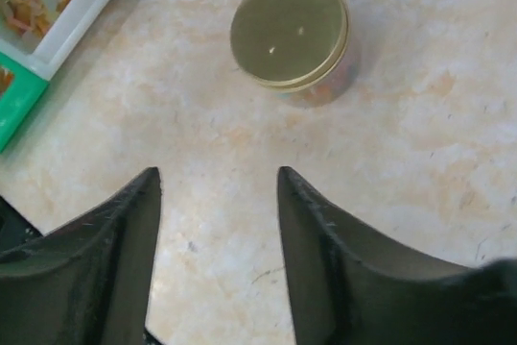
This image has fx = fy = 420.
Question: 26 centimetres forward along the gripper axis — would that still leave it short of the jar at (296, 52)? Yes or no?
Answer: No.

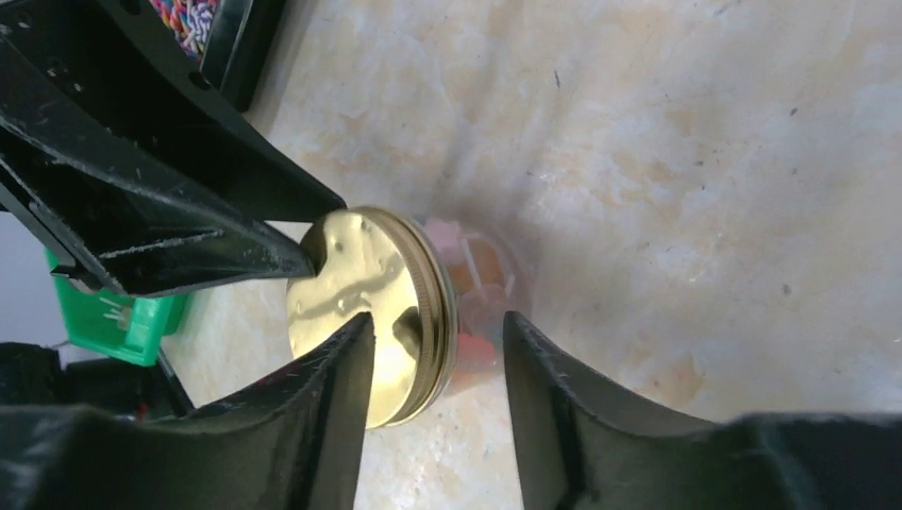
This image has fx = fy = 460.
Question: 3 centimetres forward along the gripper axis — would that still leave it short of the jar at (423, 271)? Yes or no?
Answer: No.

